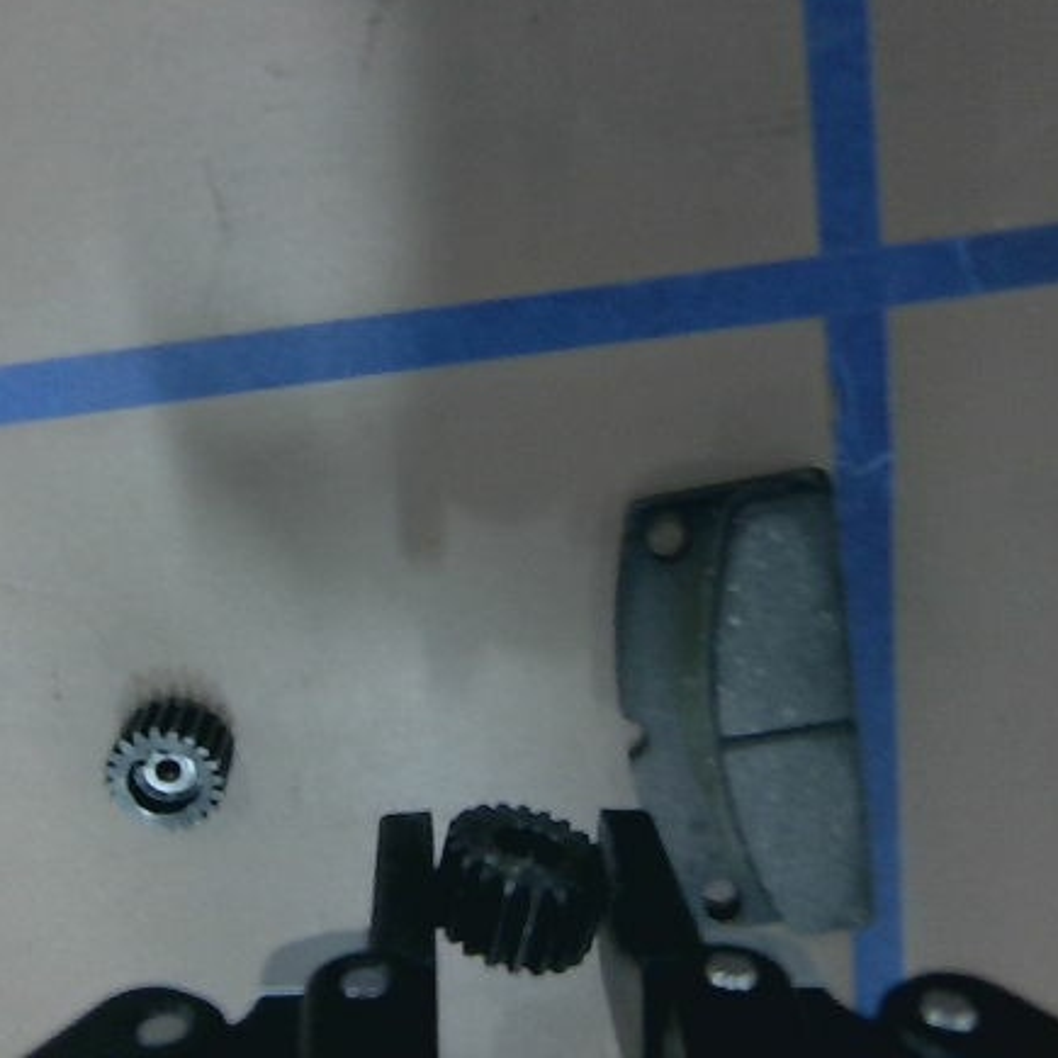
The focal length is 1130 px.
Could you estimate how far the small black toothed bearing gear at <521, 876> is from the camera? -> around 5.4 in
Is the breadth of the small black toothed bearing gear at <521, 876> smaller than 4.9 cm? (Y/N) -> Y
